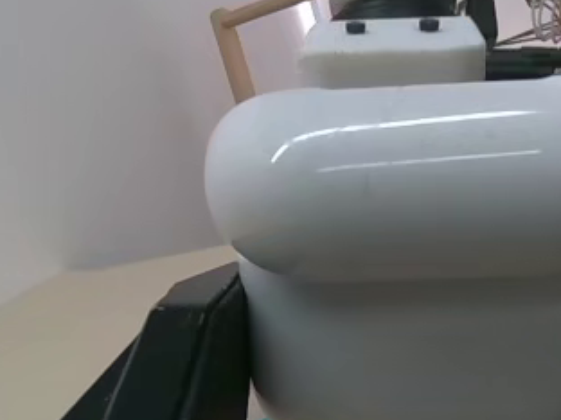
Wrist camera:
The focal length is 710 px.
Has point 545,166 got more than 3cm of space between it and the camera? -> yep
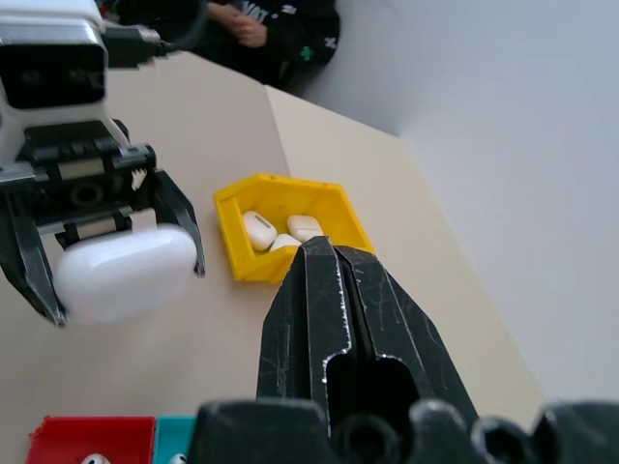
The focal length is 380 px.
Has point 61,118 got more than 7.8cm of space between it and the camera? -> yep
